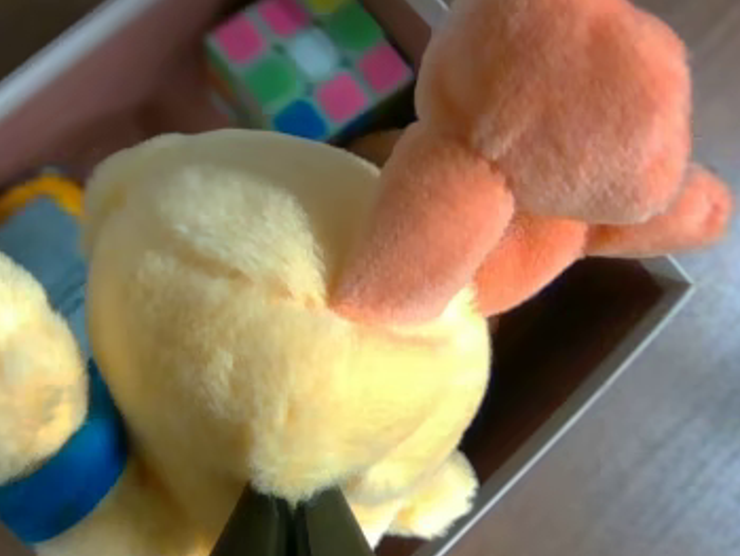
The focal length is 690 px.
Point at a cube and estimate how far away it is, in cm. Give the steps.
Pixel: (307, 64)
Endpoints: (258, 3), (352, 130)
Span in the image = √((352 − 258)² + (130 − 3)²) = 158 px
True span ≈ 5.9 cm
Distance from the camera = focal length × true span / span in the image = 690 × 5.9 / 158 = 25.8 cm
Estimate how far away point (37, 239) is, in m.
0.225
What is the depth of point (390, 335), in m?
0.100
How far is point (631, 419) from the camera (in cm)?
30.7
